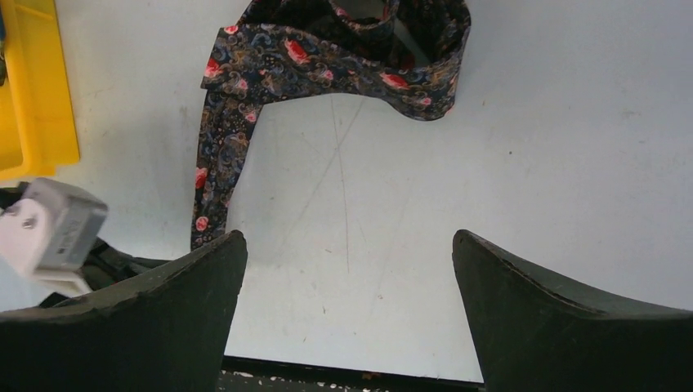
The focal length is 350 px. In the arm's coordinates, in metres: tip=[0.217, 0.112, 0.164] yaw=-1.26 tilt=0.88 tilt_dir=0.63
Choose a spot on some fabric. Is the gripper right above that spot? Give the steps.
Fabric: at (297, 52)
Going straight down, the gripper lands at: (417, 206)
Gap right in the picture ≈ -0.081 m
Gap up in the picture ≈ 0.122 m
Picture right, in the arm's axes = (cos(yaw), sin(yaw)) = (cos(-1.26), sin(-1.26)) = (0.306, -0.952)
Picture up, in the arm's axes = (-sin(yaw), cos(yaw)) = (0.952, 0.306)
Move = gap right × picture right + gap up × picture up = -0.081 × (0.306, -0.952) + 0.122 × (0.952, 0.306) = (0.091, 0.114) m
Target = tip + move = (0.217, 0.112) + (0.091, 0.114) = (0.308, 0.226) m
Length of the move = √(0.091² + 0.114²) = 0.146 m
Lined up (within 0.02 m)? 0.146 ≥ 0.02, so no
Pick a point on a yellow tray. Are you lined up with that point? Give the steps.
Yellow tray: at (37, 122)
Going straight down, the gripper lands at: (417, 206)
Gap right in the picture ≈ -0.405 m
Gap up in the picture ≈ 0.090 m
Picture right, in the arm's axes = (cos(yaw), sin(yaw)) = (cos(-1.26), sin(-1.26)) = (0.306, -0.952)
Picture up, in the arm's axes = (-sin(yaw), cos(yaw)) = (0.952, 0.306)
Move = gap right × picture right + gap up × picture up = -0.405 × (0.306, -0.952) + 0.090 × (0.952, 0.306) = (-0.038, 0.413) m
Target = tip + move = (0.217, 0.112) + (-0.038, 0.413) = (0.179, 0.525) m
Length of the move = √((-0.038)² + 0.413²) = 0.415 m
Lined up (within 0.02 m)? 0.415 ≥ 0.02, so no
